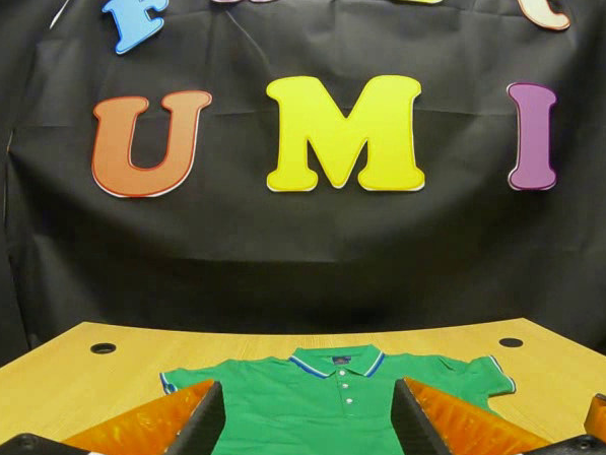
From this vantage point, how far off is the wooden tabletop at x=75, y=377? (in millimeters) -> Maybe 393 mm.
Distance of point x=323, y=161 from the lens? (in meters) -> The camera is 0.665 m from point x=323, y=161.
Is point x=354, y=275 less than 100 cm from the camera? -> Yep
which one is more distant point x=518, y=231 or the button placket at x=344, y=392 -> Point x=518, y=231 is farther.
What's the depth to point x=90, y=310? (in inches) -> It's about 26.9 in away.
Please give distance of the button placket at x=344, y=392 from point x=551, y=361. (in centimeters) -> 38.9 cm or so.
